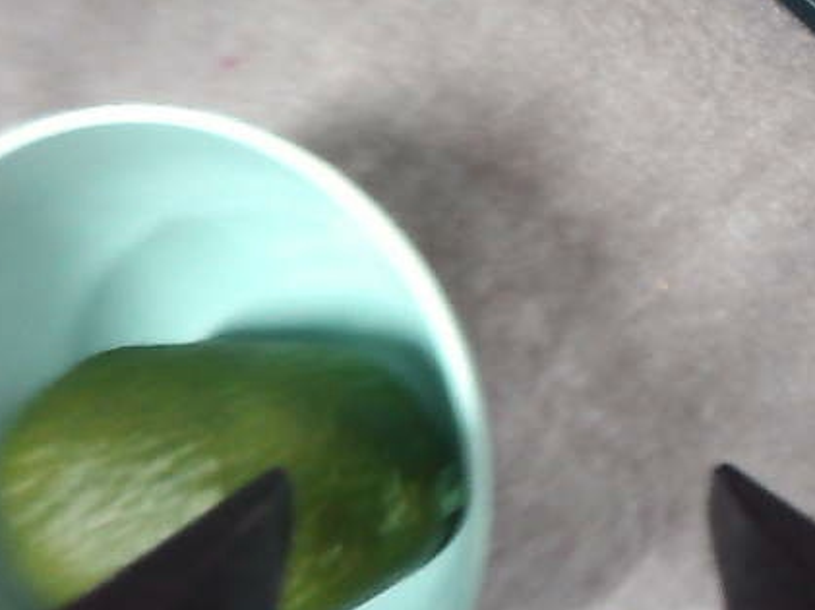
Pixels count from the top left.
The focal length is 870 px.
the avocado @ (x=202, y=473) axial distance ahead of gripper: 1.6 centimetres.
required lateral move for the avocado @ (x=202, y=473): Left.
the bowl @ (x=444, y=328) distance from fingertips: 2.6 centimetres.
